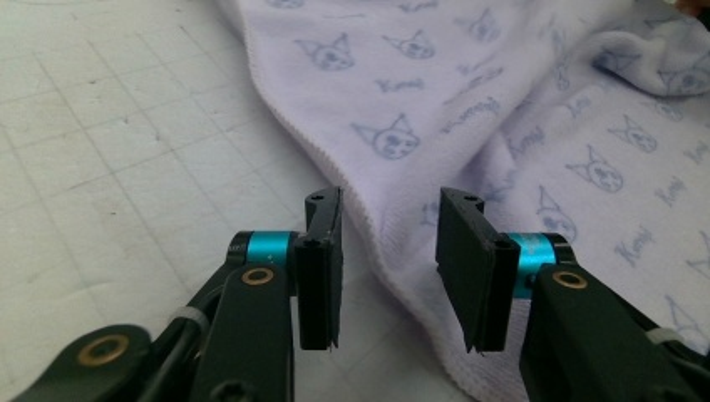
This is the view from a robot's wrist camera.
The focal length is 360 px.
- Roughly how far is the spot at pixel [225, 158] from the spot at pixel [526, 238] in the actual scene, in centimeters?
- 10.4 cm
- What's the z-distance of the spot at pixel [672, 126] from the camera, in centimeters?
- 22.3 cm
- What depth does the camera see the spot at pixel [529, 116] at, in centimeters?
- 19.0 cm
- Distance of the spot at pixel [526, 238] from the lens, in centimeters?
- 8.0 cm
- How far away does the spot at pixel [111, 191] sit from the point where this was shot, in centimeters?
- 11.6 cm
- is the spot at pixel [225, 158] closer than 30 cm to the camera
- yes
